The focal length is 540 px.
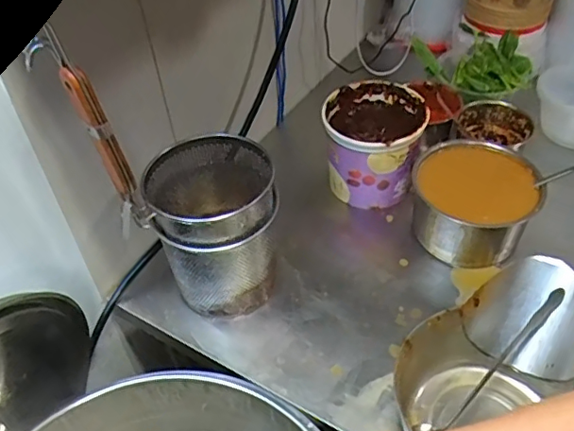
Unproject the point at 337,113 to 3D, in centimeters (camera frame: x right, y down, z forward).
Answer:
(8.3, -16.7, 89.3)

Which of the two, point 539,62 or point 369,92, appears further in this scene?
point 539,62

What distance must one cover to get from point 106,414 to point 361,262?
1.333 feet

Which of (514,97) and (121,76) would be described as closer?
(121,76)

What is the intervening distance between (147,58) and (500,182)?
20.14 inches

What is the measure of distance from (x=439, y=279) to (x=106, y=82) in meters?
0.536

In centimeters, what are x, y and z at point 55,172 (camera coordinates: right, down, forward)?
(-26.8, -5.0, 62.6)

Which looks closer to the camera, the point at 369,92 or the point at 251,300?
the point at 251,300

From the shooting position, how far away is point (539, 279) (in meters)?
0.647

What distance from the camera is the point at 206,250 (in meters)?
0.623

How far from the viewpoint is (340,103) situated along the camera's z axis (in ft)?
2.870

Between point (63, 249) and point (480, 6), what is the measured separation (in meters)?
0.955

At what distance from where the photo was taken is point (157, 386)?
649 mm

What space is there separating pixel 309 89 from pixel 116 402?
717mm

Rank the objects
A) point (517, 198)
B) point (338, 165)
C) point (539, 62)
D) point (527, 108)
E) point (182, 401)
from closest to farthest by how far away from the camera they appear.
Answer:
point (182, 401)
point (517, 198)
point (338, 165)
point (527, 108)
point (539, 62)

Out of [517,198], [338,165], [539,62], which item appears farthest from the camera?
[539,62]

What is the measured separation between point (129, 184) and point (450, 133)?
56.4 cm

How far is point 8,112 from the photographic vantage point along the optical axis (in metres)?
0.547

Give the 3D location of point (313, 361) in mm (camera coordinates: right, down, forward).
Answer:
(34, 184, 681)

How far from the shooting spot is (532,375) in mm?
627

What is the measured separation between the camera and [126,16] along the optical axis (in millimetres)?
656

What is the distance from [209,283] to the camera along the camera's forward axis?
681 millimetres

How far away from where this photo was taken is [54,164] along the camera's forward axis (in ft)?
2.037
